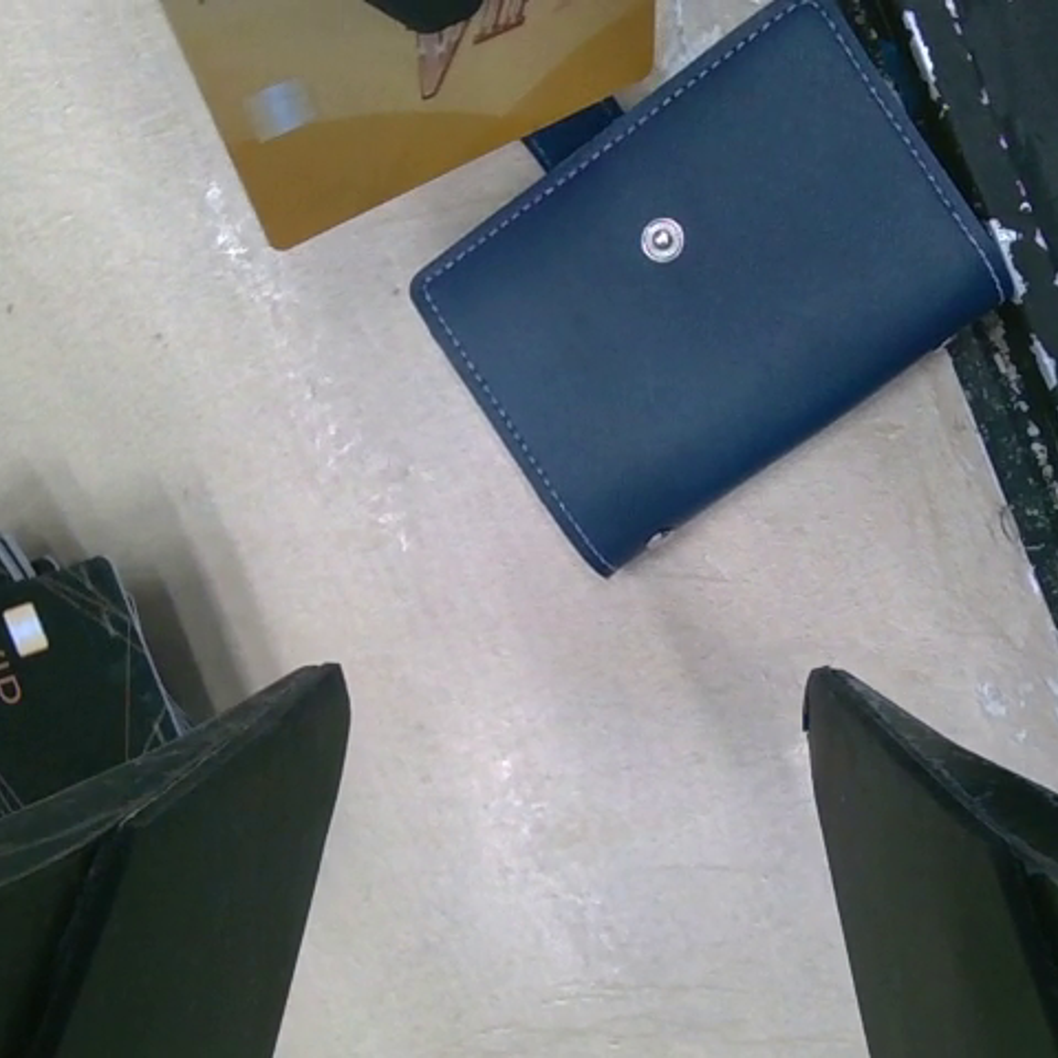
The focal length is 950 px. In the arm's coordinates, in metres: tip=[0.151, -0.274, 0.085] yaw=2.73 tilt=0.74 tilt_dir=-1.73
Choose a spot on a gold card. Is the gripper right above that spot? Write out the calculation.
Gold card: pixel (358, 104)
Where the gripper would land: (656, 600)
Gap right in the image: about -0.041 m
Gap up in the image: about 0.094 m
Image right, in the arm's axes = (cos(yaw), sin(yaw)) = (cos(2.73), sin(2.73)) = (-0.916, 0.400)
Image up, in the arm's axes = (-sin(yaw), cos(yaw)) = (-0.400, -0.916)
Move = gap right * image right + gap up * image up = -0.041 * (-0.916, 0.400) + 0.094 * (-0.400, -0.916) = (0.000, -0.103) m
Target = tip + move = (0.151, -0.274) + (0.000, -0.103) = (0.151, -0.377) m
Length of the move = sqrt(0.000^2 + (-0.103)^2) = 0.103 m
Lined up (within 0.02 m)? 0.103 >= 0.02, so no
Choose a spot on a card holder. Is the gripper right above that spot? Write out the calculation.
Card holder: pixel (735, 265)
Where the gripper would land: (656, 600)
Gap right in the image: about 0.019 m
Gap up in the image: about 0.074 m
Image right, in the arm's axes = (cos(yaw), sin(yaw)) = (cos(2.73), sin(2.73)) = (-0.916, 0.400)
Image up, in the arm's axes = (-sin(yaw), cos(yaw)) = (-0.400, -0.916)
Move = gap right * image right + gap up * image up = 0.019 * (-0.916, 0.400) + 0.074 * (-0.400, -0.916) = (-0.047, -0.060) m
Target = tip + move = (0.151, -0.274) + (-0.047, -0.060) = (0.104, -0.334) m
Length of the move = sqrt((-0.047)^2 + (-0.060)^2) = 0.076 m
Lined up (within 0.02 m)? 0.076 >= 0.02, so no
